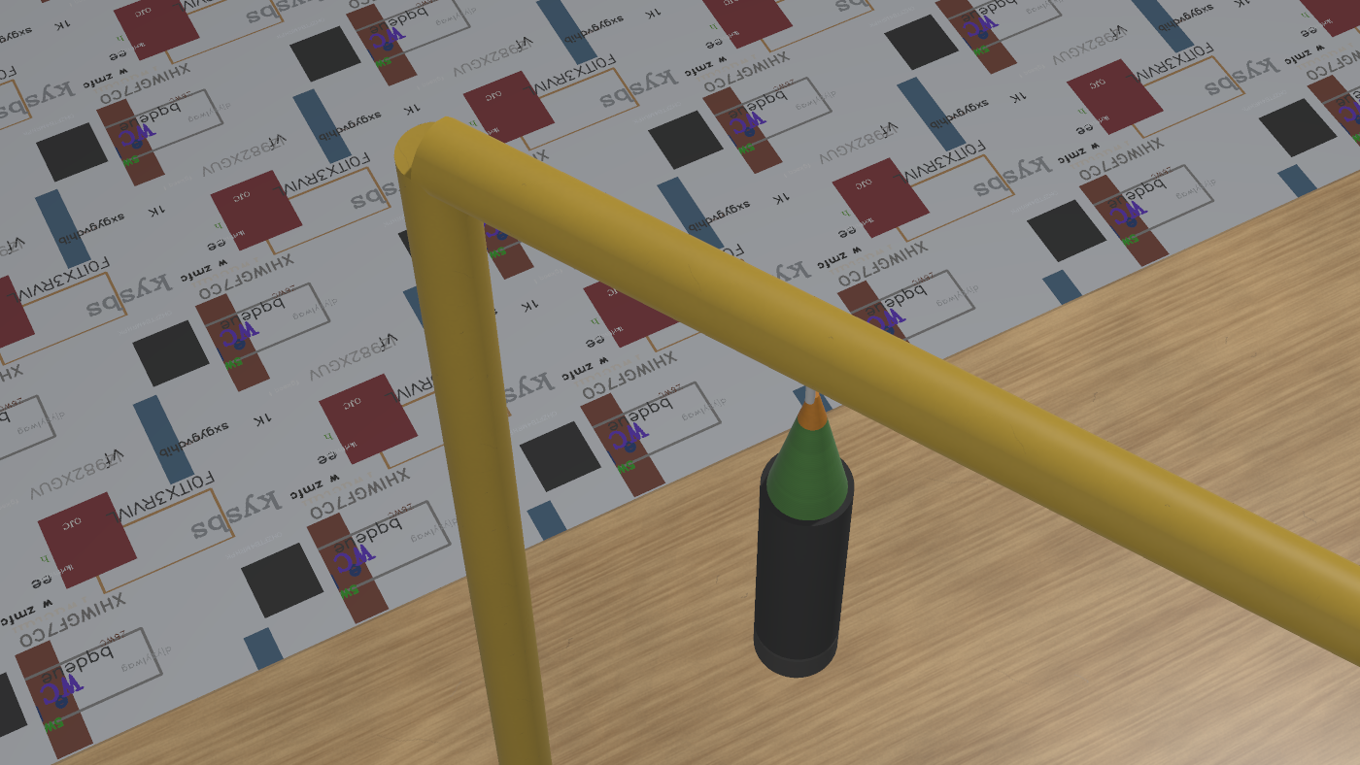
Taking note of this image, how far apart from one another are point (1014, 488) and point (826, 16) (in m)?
1.793

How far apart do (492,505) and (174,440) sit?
1451mm

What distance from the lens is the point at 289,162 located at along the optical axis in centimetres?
201.5

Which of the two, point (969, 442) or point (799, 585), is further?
point (799, 585)

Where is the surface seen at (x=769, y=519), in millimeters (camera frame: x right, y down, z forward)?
(15, 23, 392)

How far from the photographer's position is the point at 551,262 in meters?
1.955

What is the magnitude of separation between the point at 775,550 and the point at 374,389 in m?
1.512

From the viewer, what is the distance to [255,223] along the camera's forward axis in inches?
77.93

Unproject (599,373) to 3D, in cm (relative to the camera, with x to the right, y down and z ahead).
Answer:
(-6.4, -0.7, 189.5)

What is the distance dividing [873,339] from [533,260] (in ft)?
5.307

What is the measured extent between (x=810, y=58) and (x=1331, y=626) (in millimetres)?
1778

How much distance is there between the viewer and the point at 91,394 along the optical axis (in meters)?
1.887

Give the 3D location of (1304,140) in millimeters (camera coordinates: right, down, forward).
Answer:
(534, -208, 2021)

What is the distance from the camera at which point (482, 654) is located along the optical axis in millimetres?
518

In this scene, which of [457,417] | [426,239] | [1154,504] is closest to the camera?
[1154,504]

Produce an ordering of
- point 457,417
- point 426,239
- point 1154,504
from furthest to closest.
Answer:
point 457,417 > point 426,239 > point 1154,504

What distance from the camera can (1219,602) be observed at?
2.782ft

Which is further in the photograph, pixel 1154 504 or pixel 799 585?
pixel 799 585

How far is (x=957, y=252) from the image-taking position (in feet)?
6.424

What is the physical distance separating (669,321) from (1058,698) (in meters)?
1.115

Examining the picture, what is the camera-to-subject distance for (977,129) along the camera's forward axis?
2.030 meters

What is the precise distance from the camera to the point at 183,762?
2.679 ft
